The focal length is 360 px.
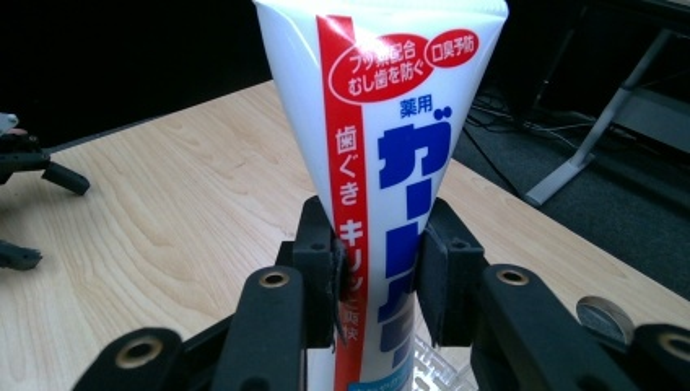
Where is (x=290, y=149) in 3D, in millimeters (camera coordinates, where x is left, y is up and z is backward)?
(71, 60, -465)

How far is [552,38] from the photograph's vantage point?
4.967 feet

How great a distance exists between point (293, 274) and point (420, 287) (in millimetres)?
35

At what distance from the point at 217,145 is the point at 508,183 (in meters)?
1.266

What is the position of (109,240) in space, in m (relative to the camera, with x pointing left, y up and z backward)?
(0.231, -0.044, -0.346)

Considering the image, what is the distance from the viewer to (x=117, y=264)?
1.073 ft

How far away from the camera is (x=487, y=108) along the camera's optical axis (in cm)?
182.5

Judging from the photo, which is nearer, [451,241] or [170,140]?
[451,241]

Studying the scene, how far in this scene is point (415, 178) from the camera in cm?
7.5

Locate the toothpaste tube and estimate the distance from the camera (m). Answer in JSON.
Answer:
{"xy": [383, 163], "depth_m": 0.072}

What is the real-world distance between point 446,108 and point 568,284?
1.171 feet

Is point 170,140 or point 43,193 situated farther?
point 170,140

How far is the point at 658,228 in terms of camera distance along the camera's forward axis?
1288mm

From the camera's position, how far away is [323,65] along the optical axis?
62 mm

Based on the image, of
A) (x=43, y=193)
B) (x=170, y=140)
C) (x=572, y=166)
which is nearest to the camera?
(x=43, y=193)

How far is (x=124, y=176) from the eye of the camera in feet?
1.338

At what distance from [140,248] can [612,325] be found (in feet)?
1.498

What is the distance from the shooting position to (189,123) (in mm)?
490
